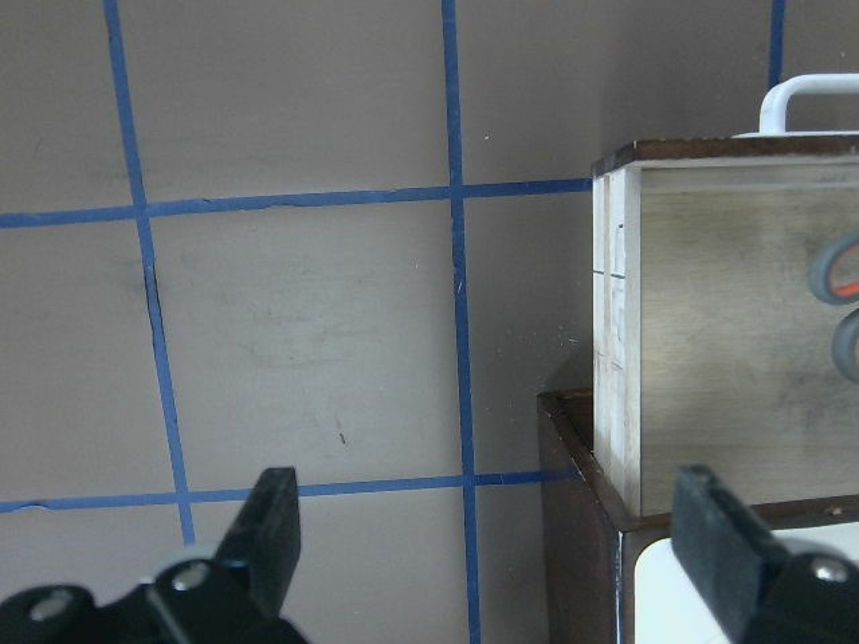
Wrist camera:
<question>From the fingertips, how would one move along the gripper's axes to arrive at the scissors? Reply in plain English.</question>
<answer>That's 8.4 inches right, 0.5 inches up and 8.9 inches forward.</answer>
